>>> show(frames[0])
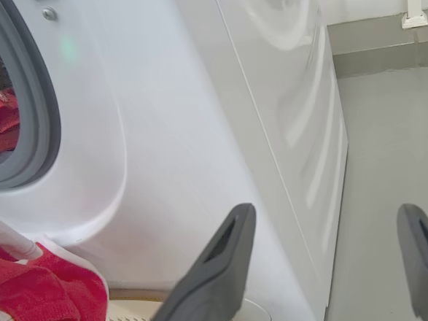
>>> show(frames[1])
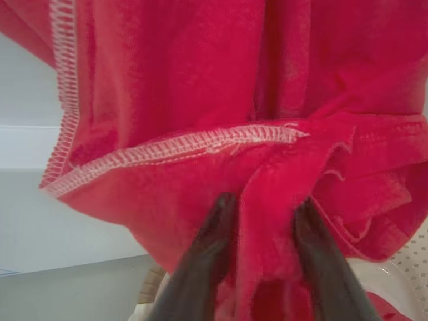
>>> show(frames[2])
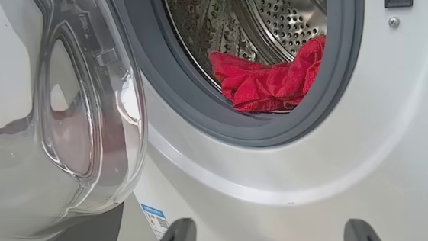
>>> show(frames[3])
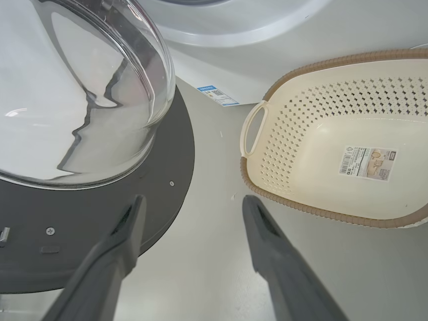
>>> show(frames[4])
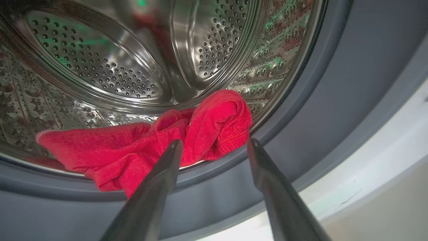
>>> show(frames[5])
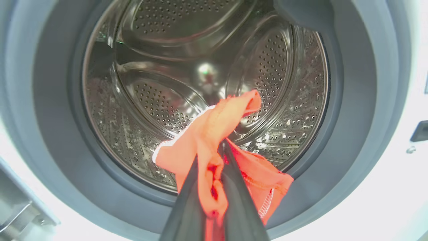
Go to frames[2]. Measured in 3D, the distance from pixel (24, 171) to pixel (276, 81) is 33.5 cm.
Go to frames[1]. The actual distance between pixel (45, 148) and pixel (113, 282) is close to 18.7 cm.
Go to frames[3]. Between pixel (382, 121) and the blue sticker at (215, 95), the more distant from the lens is the blue sticker at (215, 95).
